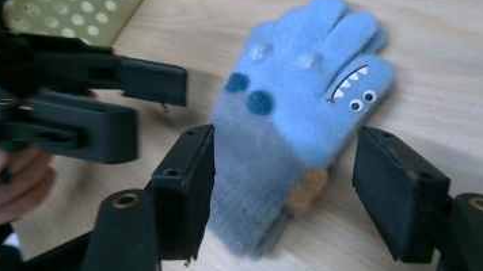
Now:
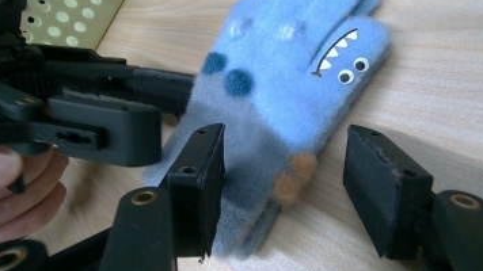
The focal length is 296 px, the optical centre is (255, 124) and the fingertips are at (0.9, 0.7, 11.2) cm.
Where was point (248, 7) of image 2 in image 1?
[268, 33]
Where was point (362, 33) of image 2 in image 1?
[372, 69]
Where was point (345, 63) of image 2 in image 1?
[356, 93]
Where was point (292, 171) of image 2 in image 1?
[306, 183]
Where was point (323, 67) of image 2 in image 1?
[337, 95]
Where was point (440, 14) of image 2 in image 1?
[436, 58]
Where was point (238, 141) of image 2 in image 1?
[256, 154]
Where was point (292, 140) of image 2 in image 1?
[307, 156]
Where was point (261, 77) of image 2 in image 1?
[281, 99]
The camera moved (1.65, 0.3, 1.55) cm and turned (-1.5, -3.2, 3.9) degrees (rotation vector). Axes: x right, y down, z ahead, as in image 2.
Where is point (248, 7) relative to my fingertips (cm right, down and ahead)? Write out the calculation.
Same point in image 1: (268, 33)
Lens distortion: small
Corrected for the turn = (268, 33) rotated by (1.5, 3.2, -3.9) degrees = (278, 23)
Disparity in x = 278 - 248 = 30 px
Pixels from centre = 278 - 255 = 23 px
Depth = (focal length × move right - pixels from centre × move ahead) / disparity = (296 × 1.65 - 23 × 1.55) / 30 = (488.4 - 35.65) / 30 = 452.75 / 30 = 15.1 cm
Right of the camera = (x - centre x) × depth / focal length = (248 - 255) × 15.1 / 296 = -0.4 cm
Down from the camera = (y - centre y) × depth / focal length = (7 - 124) × 15.1 / 296 = -6.0 cm
Offset = (right, down, depth) - fingertips = (-0.4, -6.0, 15.1) - (0.9, 0.7, 11.2) = (-1.3, -6.7, 3.9) cm
Between the fingers? no
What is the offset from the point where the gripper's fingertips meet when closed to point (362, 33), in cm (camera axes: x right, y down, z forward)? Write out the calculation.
Same point in image 1: (372, 69)
Lens distortion: small
Corrected for the turn = (372, 69) rotated by (1.5, 3.2, -3.9) degrees = (388, 51)
Disparity in x = 388 - 362 = 26 px
Pixels from centre = 388 - 255 = 133 px
Depth = (focal length × move right - pixels from centre × move ahead) / disparity = (296 × 1.65 - 133 × 1.55) / 26 = (488.4 - 206.15) / 26 = 282.25 / 26 = 10.9 cm
Right of the camera = (x - centre x) × depth / focal length = (362 - 255) × 10.9 / 296 = 3.9 cm
Down from the camera = (y - centre y) × depth / focal length = (33 - 124) × 10.9 / 296 = -3.4 cm
Offset = (right, down, depth) - fingertips = (3.9, -3.4, 10.9) - (0.9, 0.7, 11.2) = (3.0, -4.1, -0.3) cm
Between the fingers? no
